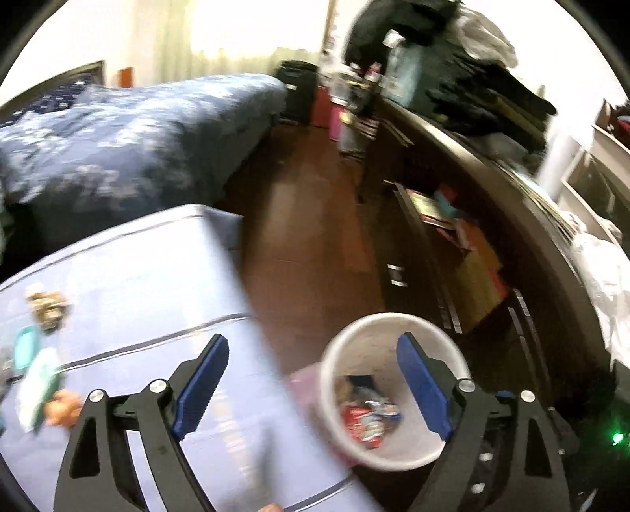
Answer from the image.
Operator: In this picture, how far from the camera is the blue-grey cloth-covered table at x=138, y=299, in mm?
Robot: approximately 192 millimetres
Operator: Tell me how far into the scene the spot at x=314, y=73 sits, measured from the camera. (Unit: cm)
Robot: approximately 185.5 centimetres
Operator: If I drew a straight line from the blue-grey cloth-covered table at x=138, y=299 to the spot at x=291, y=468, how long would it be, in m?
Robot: approximately 0.202 metres
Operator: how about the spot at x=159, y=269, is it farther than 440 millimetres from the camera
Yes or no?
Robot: no
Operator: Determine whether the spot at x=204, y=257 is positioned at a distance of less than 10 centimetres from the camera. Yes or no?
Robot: no
